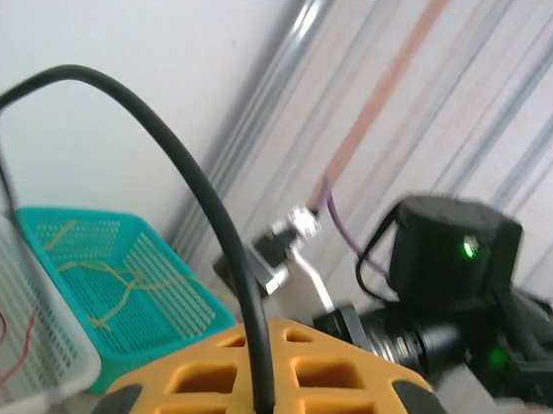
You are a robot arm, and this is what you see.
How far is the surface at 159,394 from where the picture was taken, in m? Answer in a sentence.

The camera sees the surface at 159,394 at a depth of 0.061 m.

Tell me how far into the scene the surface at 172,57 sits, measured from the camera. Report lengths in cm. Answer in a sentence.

The estimated depth of the surface at 172,57 from the camera is 75.6 cm.

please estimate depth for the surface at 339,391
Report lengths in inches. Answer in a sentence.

The camera is separated from the surface at 339,391 by 2.5 in.

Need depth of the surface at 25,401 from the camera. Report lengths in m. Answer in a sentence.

The distance between the lens and the surface at 25,401 is 0.357 m.

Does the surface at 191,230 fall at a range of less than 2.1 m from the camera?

Yes

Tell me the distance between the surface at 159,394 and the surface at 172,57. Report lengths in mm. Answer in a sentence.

Between the surface at 159,394 and the surface at 172,57, the distance is 792 mm.

